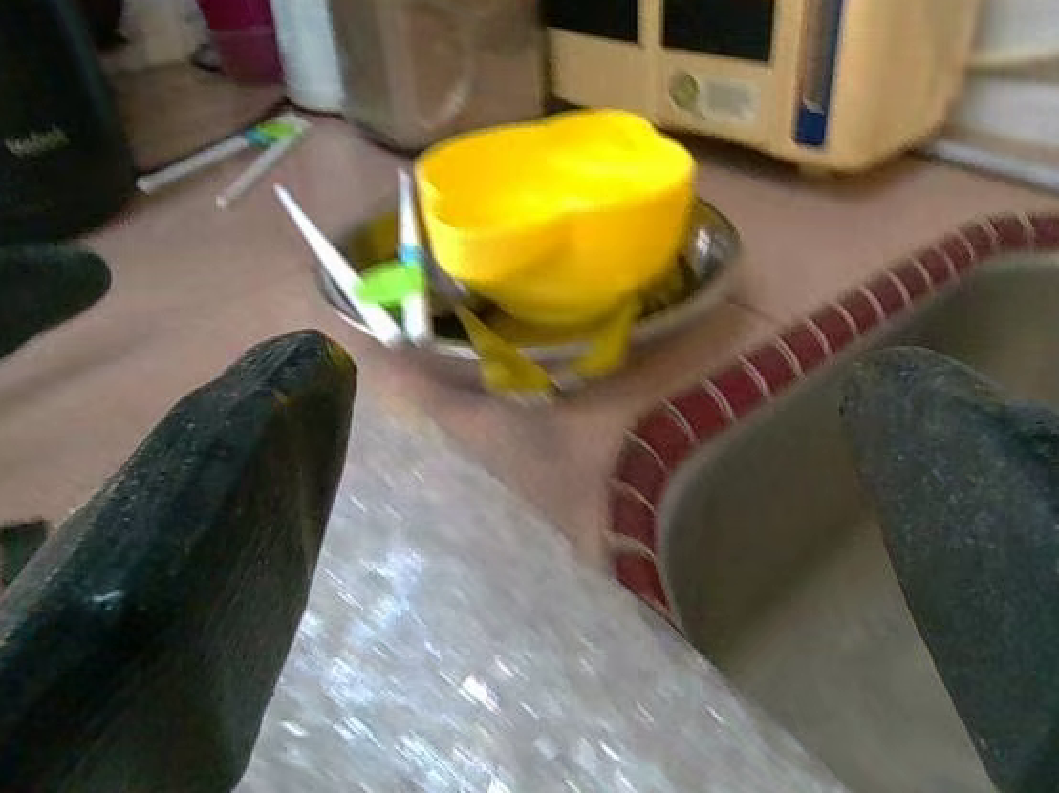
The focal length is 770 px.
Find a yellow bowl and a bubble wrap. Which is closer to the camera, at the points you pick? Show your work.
Yellow bowl: at (582, 182), depth ~ 33.7 cm
Bubble wrap: at (467, 660), depth ~ 13.7 cm
Comparison: 13.7 < 33.7
Closer: bubble wrap
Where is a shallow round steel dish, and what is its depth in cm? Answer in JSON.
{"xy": [710, 253], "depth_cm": 28.9}
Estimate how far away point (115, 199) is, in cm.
41.0
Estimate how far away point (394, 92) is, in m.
0.445
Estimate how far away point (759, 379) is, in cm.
27.2
